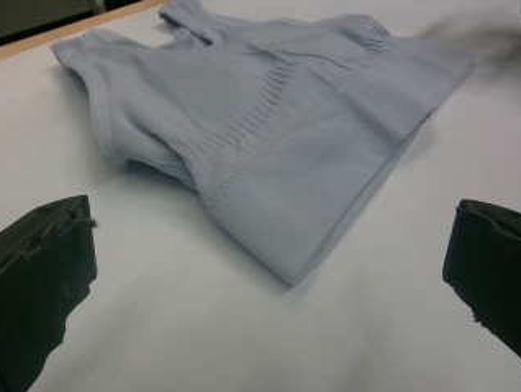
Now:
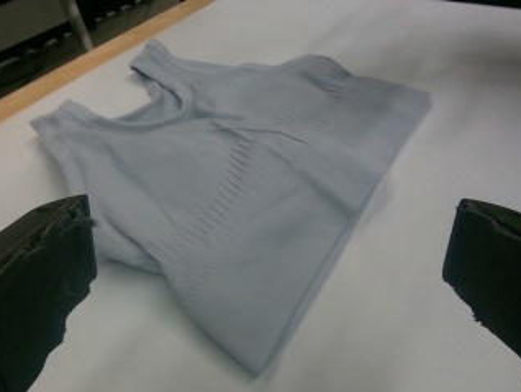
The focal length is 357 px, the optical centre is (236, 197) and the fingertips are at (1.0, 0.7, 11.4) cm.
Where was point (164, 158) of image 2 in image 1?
[195, 72]
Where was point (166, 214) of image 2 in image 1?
[193, 124]
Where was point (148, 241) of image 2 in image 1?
[174, 138]
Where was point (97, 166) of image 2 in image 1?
[121, 74]
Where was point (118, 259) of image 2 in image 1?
[139, 160]
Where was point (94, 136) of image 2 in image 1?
[121, 50]
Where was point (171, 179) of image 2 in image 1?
[200, 93]
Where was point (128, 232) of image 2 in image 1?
[152, 128]
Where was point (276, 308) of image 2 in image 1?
[314, 222]
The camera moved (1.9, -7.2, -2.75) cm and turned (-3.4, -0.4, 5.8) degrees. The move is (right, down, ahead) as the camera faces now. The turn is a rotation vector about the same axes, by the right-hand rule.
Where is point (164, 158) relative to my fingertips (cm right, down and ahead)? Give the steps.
Match in image 1: (195, 72)
Lens distortion: small
Without the rotation = (195, 72) rotated by (3.4, 0.4, -5.8) degrees = (183, 53)
Parallax in y = 53 − 158 = -105 px
Pixels from centre = 53 − 197 = -144 px
Depth = (focal length × move down − pixels from centre × move ahead) ÷ parallax = (357 × (-7.2) − (-144) × (-2.75)) ÷ (-105) = (-2570.4 − 396) ÷ (-105) = -2966.4 ÷ (-105) = 28.3 cm
Right of the camera = (x − centre x) × depth ÷ focal length = (164 − 236) × 28.3 ÷ 357 = -5.7 cm
Down from the camera = (y − centre y) × depth ÷ focal length = (158 − 197) × 28.3 ÷ 357 = -3.1 cm
Offset = (right, down, depth) − fingertips = (-5.7, -3.1, 28.3) − (1.0, 0.7, 11.4) = (-6.7, -3.8, 16.9) cm
Between the fingers? no
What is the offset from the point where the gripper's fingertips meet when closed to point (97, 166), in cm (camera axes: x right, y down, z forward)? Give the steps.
Match in image 1: (121, 74)
Lens distortion: small
Without the rotation = (121, 74) rotated by (3.4, 0.4, -5.8) degrees = (108, 63)
Parallax in y = 63 − 166 = -103 px
Pixels from centre = 63 − 197 = -134 px
Depth = (focal length × move down − pixels from centre × move ahead) ÷ parallax = (357 × (-7.2) − (-134) × (-2.75)) ÷ (-103) = (-2570.4 − 368.5) ÷ (-103) = -2938.9 ÷ (-103) = 28.5 cm
Right of the camera = (x − centre x) × depth ÷ focal length = (97 − 236) × 28.5 ÷ 357 = -11.1 cm
Down from the camera = (y − centre y) × depth ÷ focal length = (166 − 197) × 28.5 ÷ 357 = -2.5 cm
Offset = (right, down, depth) − fingertips = (-11.1, -2.5, 28.5) − (1.0, 0.7, 11.4) = (-12.1, -3.2, 17.1) cm
Between the fingers? no
